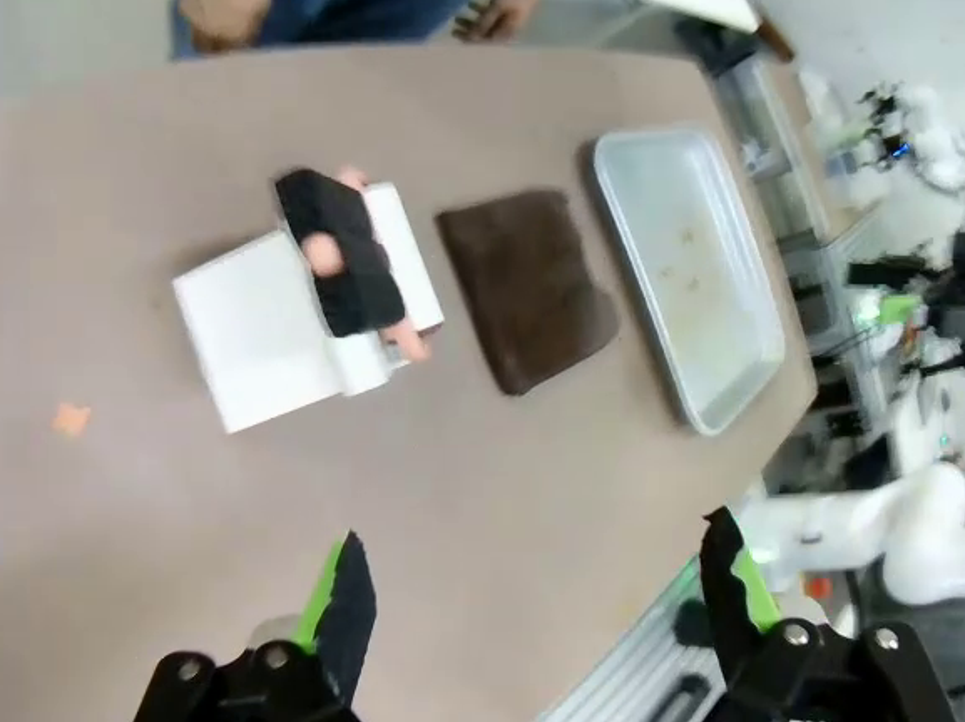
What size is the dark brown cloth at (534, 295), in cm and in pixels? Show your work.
Real size ≈ 16.0 cm
Opposite edges: (497, 201), (564, 369)
Size in the image = √((564 − 497)² + (369 − 201)²) = 181 px
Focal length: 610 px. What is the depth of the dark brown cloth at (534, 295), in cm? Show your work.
Distance = focal length × real size / size in the image = 610 × 16.0 / 181 = 53.9 cm
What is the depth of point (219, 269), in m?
0.346
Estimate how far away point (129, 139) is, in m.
0.342
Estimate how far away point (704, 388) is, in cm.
69.5
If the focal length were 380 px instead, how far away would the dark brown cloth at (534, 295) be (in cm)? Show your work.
Distance = focal length × real size / size in the image = 380 × 16.0 / 181 = 33.6 cm
